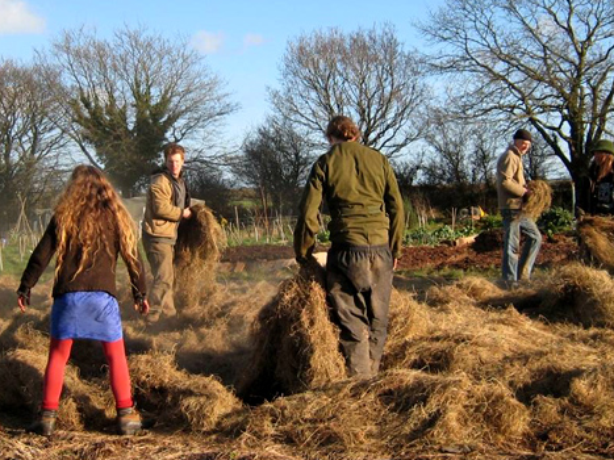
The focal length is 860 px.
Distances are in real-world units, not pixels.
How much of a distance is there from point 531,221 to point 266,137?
26.5 meters

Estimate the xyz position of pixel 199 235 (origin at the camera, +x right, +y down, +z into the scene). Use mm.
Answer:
(-1070, 59, 8513)

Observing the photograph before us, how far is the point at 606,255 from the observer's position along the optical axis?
9069 millimetres

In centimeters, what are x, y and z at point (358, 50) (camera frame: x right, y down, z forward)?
(204, -721, 3498)

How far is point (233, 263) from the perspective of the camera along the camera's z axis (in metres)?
13.5

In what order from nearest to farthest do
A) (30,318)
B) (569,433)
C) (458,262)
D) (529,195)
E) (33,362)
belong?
(569,433), (33,362), (30,318), (529,195), (458,262)

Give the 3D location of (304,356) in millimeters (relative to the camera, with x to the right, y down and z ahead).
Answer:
(-18, 754, 5151)

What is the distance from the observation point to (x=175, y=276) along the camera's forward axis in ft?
28.0

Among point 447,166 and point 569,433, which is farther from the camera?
point 447,166

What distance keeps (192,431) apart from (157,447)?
30 centimetres

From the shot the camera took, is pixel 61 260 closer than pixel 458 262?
Yes

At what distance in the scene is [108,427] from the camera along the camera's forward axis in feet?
16.7

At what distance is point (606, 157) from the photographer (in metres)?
9.09

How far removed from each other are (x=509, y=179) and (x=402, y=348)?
3.82 m

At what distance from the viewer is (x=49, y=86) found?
36895 mm

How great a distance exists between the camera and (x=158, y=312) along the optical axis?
7878 millimetres

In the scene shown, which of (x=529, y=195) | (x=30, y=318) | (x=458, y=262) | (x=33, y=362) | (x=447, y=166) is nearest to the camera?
(x=33, y=362)

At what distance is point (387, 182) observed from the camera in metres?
5.54

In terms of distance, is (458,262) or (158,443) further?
(458,262)

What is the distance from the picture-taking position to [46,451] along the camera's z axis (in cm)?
445

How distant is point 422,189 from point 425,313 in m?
25.7

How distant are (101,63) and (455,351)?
108ft

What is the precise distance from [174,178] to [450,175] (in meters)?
25.9
